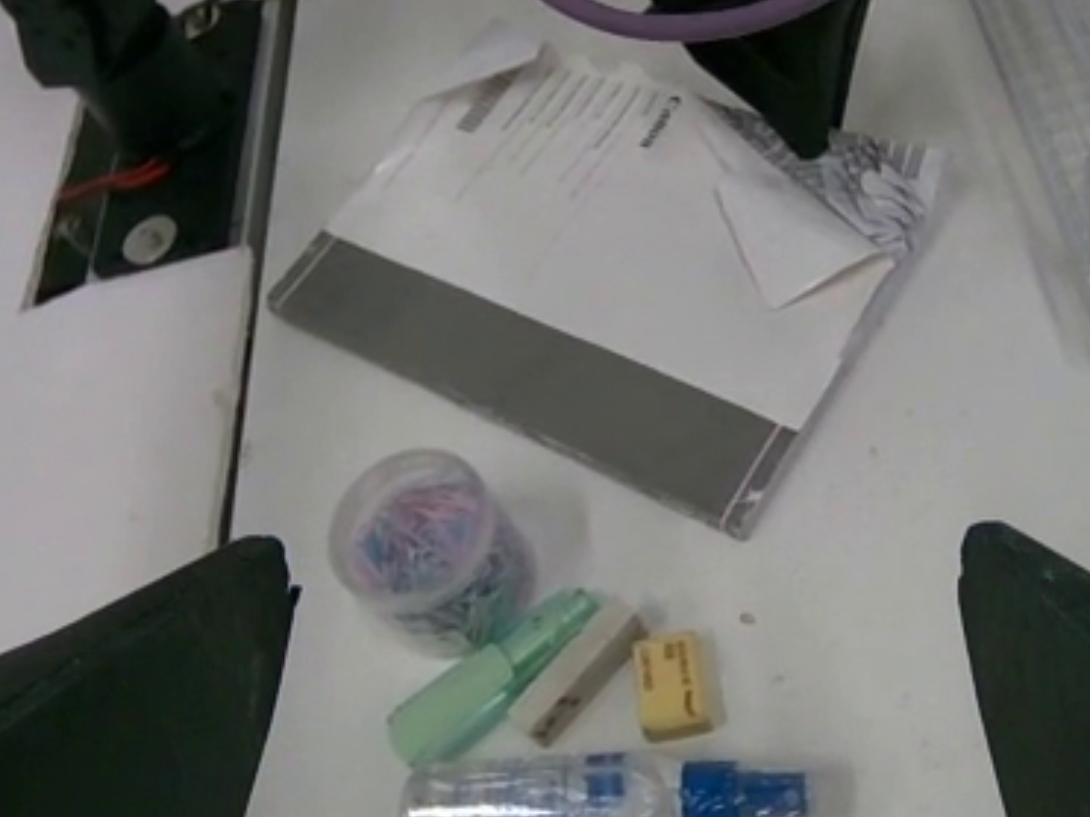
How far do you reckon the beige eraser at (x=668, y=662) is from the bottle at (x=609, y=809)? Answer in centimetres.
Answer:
6
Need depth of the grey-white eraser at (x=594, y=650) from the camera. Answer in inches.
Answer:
15
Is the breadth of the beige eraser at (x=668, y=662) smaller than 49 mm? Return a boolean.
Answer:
true
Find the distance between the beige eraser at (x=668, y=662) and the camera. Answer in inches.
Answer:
15
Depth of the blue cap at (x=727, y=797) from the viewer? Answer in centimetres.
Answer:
35
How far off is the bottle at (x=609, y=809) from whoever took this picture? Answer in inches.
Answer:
14
